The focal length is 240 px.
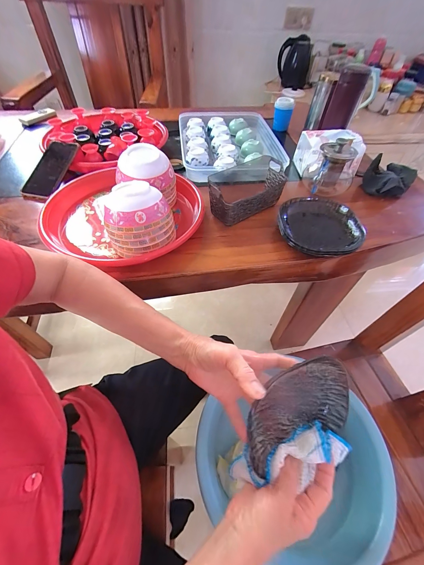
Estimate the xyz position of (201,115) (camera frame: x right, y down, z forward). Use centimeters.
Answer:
(-3.5, -53.4, 76.4)

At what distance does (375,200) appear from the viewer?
1.820 ft

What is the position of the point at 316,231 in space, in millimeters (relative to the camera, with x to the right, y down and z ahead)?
(196, -96, 450)

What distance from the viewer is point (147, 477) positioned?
0.466 m

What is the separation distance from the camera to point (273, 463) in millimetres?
273

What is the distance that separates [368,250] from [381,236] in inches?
2.22

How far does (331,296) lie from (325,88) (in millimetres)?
626

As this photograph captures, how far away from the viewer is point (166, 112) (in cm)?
94.1

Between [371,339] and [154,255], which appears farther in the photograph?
[371,339]

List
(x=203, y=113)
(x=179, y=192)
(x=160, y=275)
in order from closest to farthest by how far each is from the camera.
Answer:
(x=160, y=275)
(x=179, y=192)
(x=203, y=113)

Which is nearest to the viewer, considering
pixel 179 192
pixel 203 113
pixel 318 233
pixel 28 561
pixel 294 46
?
pixel 28 561

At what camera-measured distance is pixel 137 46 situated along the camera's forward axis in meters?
1.492

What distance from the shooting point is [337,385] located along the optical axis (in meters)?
0.310

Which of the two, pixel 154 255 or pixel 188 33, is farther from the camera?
pixel 188 33

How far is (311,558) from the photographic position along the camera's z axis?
0.345 meters

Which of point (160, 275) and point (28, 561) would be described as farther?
point (160, 275)

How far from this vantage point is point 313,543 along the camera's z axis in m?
0.366

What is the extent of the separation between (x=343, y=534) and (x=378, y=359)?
0.405m

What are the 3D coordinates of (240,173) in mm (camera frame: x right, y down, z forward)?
(66, -257, 563)

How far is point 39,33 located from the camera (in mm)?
1413

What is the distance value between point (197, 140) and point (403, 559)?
3.137 ft

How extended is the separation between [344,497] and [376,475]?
6.5 centimetres

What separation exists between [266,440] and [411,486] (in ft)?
1.478
